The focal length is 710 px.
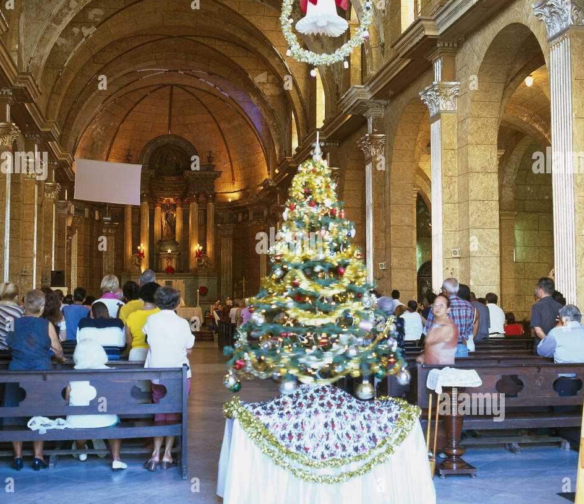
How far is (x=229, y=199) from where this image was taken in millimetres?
33172

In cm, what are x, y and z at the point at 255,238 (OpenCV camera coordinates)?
(-157, -57, 3067)

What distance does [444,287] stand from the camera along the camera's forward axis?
25.4 feet

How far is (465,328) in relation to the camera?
793 cm

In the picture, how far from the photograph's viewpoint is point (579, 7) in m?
8.89

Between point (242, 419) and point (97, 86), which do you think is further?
point (97, 86)

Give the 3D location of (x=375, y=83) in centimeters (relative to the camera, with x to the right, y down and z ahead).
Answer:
(185, -371, 1574)

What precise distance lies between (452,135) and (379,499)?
9.13 m

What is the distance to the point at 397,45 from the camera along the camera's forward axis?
13.8 metres

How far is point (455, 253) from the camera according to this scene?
12.3m

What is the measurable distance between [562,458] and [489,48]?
7213 millimetres

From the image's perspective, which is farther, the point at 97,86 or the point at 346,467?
the point at 97,86

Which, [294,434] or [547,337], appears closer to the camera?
[294,434]

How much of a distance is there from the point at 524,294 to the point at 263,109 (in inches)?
484

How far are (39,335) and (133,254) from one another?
87.5 feet

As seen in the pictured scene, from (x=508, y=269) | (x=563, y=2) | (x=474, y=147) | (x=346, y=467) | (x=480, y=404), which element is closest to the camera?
(x=346, y=467)

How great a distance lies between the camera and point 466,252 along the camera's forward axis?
39.4 ft

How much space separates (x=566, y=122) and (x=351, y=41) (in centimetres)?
326

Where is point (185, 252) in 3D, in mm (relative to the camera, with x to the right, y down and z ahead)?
(-5001, 20, 33274)

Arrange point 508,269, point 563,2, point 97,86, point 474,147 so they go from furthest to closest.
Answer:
point 97,86 > point 508,269 > point 474,147 > point 563,2

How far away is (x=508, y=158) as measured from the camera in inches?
873

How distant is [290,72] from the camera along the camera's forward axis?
2320cm

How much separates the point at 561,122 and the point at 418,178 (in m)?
17.0
